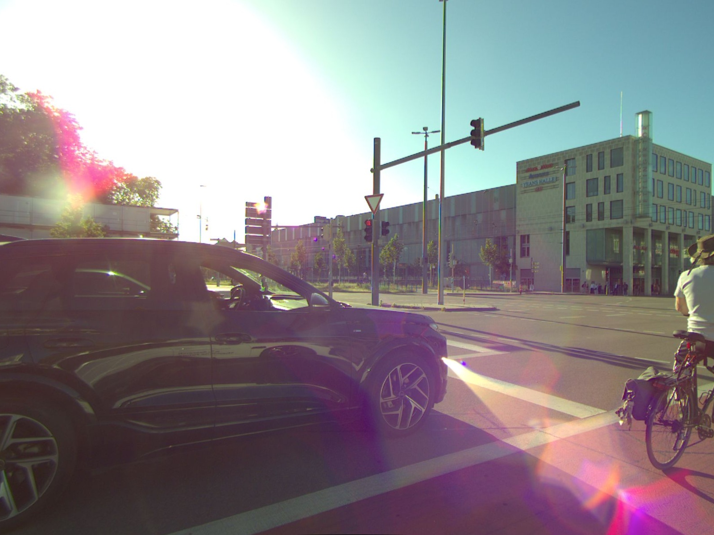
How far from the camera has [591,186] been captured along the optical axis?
64383 mm

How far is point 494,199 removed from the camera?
78.0 metres

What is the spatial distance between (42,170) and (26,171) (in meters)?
1.87

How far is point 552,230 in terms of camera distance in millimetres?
68775

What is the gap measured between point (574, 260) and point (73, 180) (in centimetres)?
6664

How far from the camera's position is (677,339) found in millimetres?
3768

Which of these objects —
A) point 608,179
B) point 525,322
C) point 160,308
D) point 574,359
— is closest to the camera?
point 160,308

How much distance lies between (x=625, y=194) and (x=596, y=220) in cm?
502

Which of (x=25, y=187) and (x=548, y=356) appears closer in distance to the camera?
(x=548, y=356)

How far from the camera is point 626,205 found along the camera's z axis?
198 feet

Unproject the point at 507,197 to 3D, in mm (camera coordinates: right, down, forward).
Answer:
(25727, -11575, 75552)

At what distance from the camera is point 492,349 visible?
8268 mm

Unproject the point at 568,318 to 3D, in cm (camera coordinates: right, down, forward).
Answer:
(685, 157, 1423)

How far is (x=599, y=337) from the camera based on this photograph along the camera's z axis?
1016cm

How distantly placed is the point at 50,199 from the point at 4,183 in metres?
8.79

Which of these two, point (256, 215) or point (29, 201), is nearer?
point (256, 215)

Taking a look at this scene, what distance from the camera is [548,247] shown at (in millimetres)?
69221

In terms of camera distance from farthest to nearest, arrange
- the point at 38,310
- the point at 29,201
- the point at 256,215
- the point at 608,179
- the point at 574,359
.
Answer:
the point at 608,179 → the point at 29,201 → the point at 256,215 → the point at 574,359 → the point at 38,310

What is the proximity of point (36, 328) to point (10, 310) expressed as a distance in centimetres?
18

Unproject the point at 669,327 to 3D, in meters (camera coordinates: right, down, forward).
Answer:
(2.47, 0.46, 3.49)

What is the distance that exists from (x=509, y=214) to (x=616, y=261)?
17523 mm

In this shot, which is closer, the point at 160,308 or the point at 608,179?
the point at 160,308

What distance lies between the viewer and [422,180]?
40.8 metres
